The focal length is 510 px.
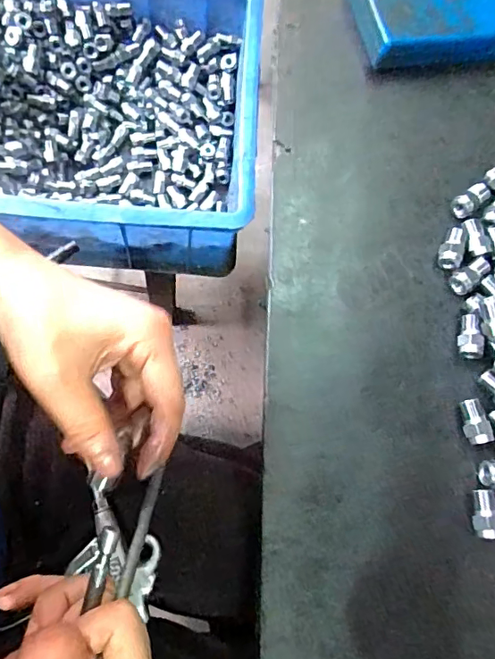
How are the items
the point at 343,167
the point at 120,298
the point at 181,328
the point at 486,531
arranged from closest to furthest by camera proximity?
the point at 120,298, the point at 486,531, the point at 343,167, the point at 181,328

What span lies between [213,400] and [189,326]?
0.146 metres

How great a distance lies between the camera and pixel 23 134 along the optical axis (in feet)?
1.818

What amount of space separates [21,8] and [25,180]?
19.5cm

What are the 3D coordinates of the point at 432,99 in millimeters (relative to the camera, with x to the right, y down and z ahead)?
(155, -192, 423)

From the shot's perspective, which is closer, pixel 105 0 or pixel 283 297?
pixel 283 297

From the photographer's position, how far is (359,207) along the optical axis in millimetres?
384

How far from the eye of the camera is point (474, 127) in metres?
0.424

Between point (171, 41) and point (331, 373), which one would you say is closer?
point (331, 373)

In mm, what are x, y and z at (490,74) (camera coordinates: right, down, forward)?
(214, -224, 445)

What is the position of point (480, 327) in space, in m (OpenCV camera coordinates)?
(0.159, -0.002, 0.346)

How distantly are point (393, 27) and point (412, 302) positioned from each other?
227 millimetres

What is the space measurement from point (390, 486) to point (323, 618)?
88mm

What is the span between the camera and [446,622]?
304mm

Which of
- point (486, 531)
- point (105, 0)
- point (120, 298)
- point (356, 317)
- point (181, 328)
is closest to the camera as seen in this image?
point (120, 298)

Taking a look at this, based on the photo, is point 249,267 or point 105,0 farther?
point 249,267

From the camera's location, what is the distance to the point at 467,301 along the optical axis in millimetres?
364

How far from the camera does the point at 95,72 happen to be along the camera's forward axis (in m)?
0.584

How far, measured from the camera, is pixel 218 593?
0.369 meters

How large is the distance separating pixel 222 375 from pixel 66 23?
578 millimetres

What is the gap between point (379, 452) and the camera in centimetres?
33.0

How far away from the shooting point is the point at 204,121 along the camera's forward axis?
604 mm

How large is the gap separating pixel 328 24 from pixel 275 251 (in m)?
0.222
